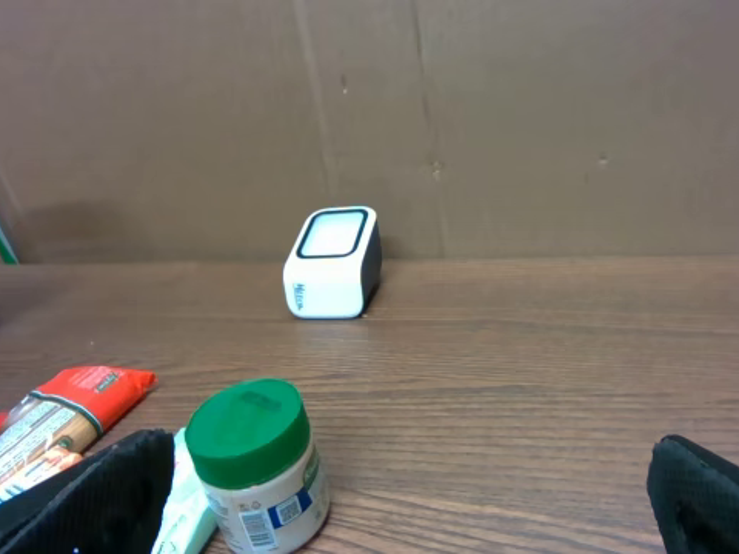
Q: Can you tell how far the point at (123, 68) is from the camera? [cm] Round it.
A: 73 centimeters.
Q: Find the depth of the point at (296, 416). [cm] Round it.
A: 28 centimeters.
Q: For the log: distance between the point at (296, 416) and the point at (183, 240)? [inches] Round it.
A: 24 inches.
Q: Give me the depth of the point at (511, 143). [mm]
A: 554 millimeters.
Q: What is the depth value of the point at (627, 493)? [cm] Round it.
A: 28 centimeters.
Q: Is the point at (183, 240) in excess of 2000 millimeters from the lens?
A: No.
